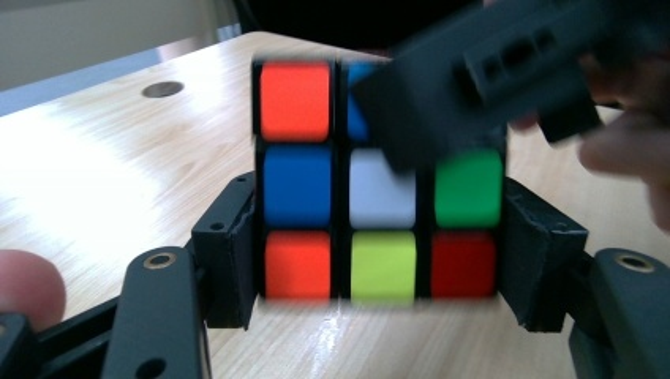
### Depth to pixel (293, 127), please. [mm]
I'd estimate 78 mm.

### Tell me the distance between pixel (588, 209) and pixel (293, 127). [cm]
26.9 cm or so.

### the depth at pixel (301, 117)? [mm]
77 mm.

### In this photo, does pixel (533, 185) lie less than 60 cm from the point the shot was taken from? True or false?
true

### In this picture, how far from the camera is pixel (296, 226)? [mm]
Maybe 81 mm.

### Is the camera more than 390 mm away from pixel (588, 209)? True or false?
false

